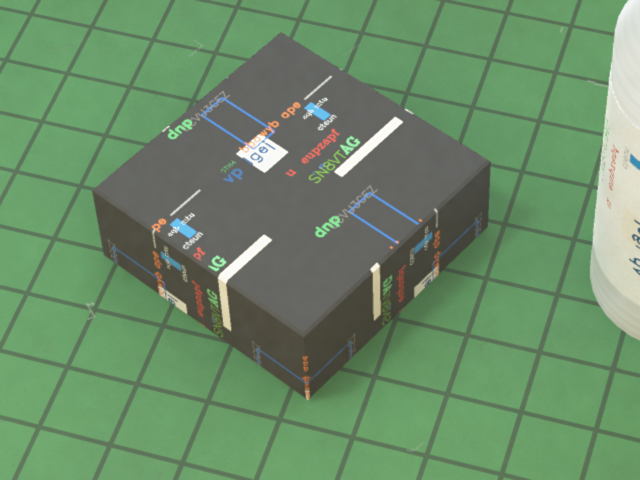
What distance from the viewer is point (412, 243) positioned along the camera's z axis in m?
0.57

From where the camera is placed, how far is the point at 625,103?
51.9 cm

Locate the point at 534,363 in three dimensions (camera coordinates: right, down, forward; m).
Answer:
(0.057, 0.033, 0.573)

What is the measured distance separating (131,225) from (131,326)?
29mm

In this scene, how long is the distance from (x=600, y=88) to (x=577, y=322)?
0.283ft

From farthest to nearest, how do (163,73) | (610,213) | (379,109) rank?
1. (163,73)
2. (379,109)
3. (610,213)

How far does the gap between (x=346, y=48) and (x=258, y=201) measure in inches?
3.62

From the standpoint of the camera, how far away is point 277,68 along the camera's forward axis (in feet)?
1.98

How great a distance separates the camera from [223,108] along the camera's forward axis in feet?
1.95

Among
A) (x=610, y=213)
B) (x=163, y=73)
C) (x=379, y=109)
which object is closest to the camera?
(x=610, y=213)

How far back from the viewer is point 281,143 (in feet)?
1.92

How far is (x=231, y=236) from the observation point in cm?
56.5

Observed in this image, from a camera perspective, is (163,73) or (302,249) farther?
(163,73)

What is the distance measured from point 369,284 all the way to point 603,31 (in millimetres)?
137

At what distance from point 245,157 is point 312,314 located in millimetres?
56

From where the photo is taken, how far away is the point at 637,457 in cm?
55.3

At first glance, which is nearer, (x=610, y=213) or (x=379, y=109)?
(x=610, y=213)

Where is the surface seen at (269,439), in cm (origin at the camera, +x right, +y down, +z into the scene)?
(-1.3, 5.2, 56.1)

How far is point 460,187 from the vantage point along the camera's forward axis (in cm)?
57.3

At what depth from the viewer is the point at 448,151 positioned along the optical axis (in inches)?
22.87

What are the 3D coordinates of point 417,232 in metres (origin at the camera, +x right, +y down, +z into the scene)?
(0.026, -0.002, 0.566)

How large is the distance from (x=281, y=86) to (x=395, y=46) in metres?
0.06

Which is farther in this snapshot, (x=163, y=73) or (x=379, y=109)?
(x=163, y=73)
